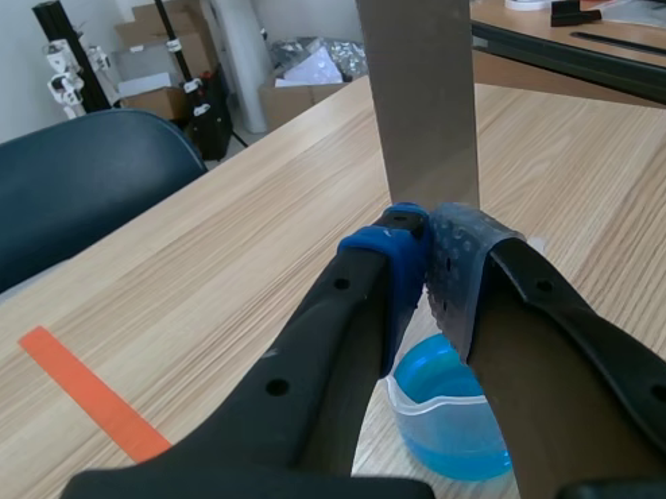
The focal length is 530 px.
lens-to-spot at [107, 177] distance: 59.2 centimeters.
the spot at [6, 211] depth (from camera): 56.7 centimeters.
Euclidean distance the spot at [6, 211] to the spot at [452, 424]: 52.7 centimeters.
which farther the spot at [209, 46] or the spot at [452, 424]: The spot at [209, 46].
